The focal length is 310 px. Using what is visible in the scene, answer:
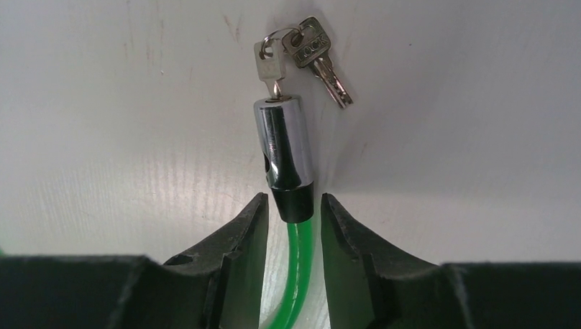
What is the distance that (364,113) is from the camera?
0.139 meters

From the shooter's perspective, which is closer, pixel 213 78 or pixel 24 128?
pixel 213 78

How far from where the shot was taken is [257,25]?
0.446 feet

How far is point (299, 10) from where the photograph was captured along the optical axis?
129 millimetres

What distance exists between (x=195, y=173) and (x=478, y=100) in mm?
144

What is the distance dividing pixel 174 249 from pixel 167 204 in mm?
35

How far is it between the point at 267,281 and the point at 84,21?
0.175 m

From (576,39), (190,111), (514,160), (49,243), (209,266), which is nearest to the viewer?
(209,266)

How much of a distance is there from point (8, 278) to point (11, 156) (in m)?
0.237

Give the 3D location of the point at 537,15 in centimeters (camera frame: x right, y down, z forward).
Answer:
(9.0, -5.4, 10.9)

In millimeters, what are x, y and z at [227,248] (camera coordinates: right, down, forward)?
(-17, 22, 82)

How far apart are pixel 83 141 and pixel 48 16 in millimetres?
69

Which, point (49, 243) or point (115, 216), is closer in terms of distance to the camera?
point (115, 216)

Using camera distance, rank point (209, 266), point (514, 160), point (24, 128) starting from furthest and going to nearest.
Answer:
point (24, 128) → point (514, 160) → point (209, 266)

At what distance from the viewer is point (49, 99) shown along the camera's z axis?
0.599 feet

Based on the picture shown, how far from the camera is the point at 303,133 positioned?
5.25 inches

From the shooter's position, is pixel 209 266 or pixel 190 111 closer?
pixel 209 266

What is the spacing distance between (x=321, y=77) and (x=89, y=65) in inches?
4.94

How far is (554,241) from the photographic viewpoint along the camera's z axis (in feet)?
0.456

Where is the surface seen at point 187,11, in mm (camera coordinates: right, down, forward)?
(-47, -70, 141)

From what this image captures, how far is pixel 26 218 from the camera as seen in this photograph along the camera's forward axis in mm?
233

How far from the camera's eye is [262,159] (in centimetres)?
16.2

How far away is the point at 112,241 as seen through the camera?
219 mm
